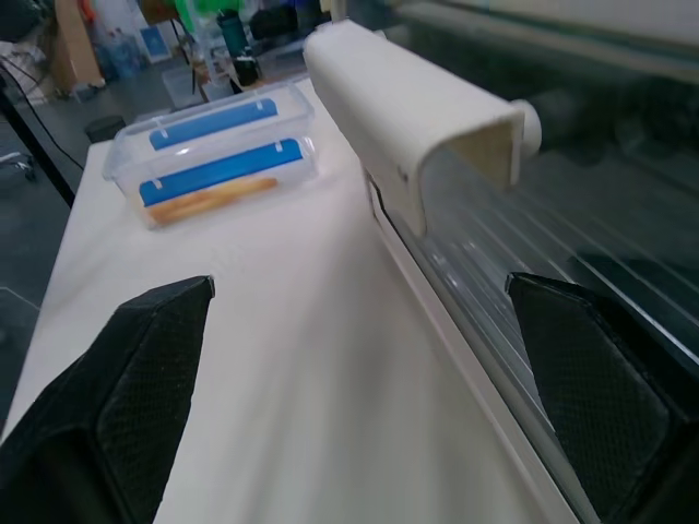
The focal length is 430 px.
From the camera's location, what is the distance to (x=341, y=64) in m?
0.140

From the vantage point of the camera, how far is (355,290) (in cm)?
29.9

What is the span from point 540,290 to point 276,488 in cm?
17.2

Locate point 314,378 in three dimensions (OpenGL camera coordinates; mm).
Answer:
(-16, -68, -251)

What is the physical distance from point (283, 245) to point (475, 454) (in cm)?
22.7

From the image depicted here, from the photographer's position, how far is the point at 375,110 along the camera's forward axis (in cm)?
10.9

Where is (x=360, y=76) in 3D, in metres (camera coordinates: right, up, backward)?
(0.006, 0.054, -0.127)

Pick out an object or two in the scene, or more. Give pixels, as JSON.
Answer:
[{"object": "clear food container", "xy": [224, 146]}]

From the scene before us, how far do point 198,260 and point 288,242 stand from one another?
0.266ft

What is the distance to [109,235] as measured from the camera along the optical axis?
1.403ft

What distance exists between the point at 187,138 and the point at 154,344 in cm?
47.6

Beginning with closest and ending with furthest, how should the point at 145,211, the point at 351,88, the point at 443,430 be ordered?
the point at 351,88, the point at 443,430, the point at 145,211

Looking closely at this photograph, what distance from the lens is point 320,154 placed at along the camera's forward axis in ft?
1.593

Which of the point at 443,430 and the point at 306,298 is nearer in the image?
the point at 443,430

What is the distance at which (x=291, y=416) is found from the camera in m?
0.235

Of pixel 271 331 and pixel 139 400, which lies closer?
pixel 139 400

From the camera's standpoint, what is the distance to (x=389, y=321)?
27.0 cm

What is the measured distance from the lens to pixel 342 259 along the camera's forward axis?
333 mm
